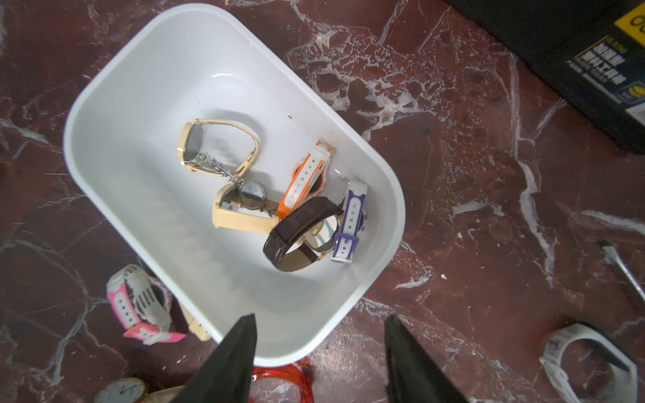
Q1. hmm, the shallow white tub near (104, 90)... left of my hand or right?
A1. left

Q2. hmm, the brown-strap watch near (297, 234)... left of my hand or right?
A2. left

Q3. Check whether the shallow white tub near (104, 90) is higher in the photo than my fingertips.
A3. Yes

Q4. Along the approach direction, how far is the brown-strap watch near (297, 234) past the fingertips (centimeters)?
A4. 7.4

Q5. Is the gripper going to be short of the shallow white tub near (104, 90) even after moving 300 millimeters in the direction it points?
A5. No

